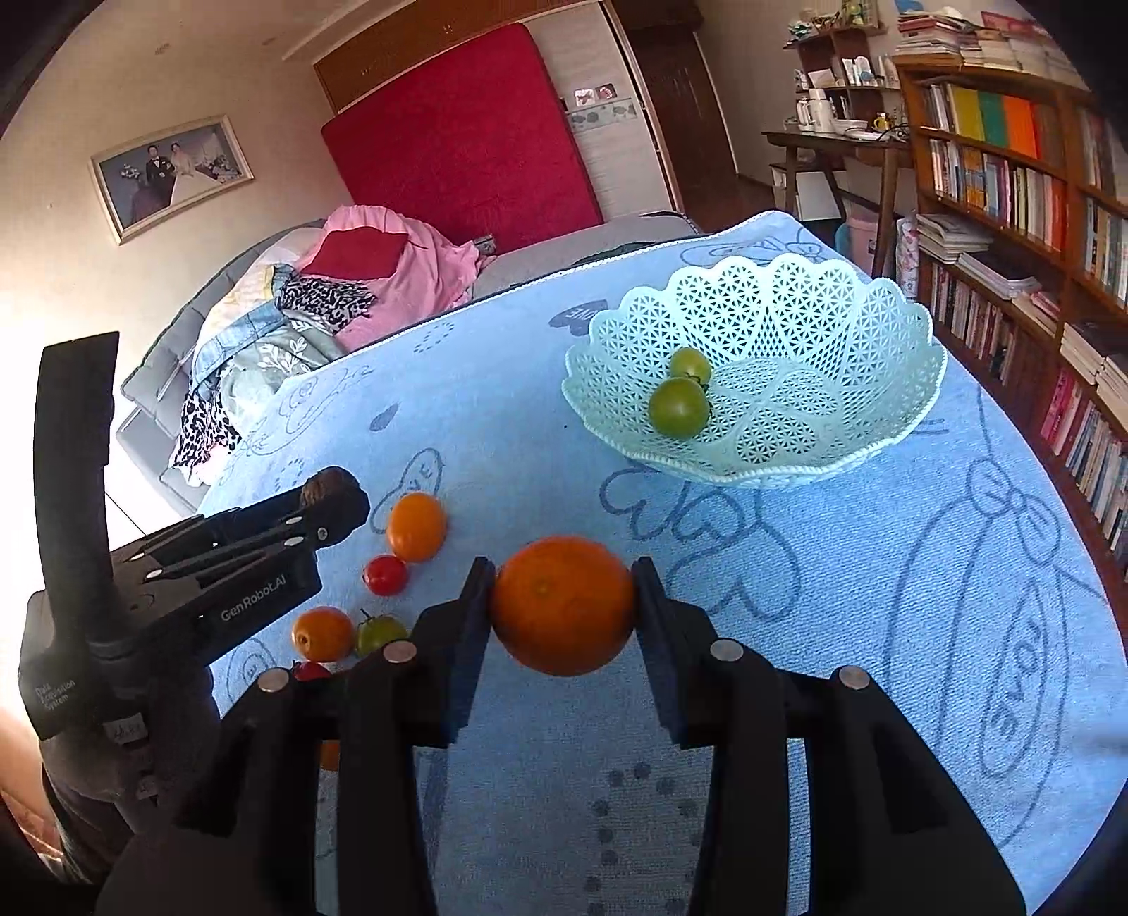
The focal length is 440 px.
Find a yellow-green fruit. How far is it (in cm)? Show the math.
Position in the image: (679, 409)
Edge pixels: (648, 407), (709, 407)
Size in pixels = 709 - 648 = 61 px
Physical size ≈ 3.4 cm
Distance from the camera = focal length * physical size / size in pixels = 440 * 3.4 / 61 = 24.5 cm
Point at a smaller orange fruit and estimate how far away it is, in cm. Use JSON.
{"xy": [323, 634], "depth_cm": 20.3}
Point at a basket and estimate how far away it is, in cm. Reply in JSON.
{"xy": [828, 367], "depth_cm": 23.9}
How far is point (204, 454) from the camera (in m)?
1.16
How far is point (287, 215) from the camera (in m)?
2.10
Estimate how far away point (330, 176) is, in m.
2.49
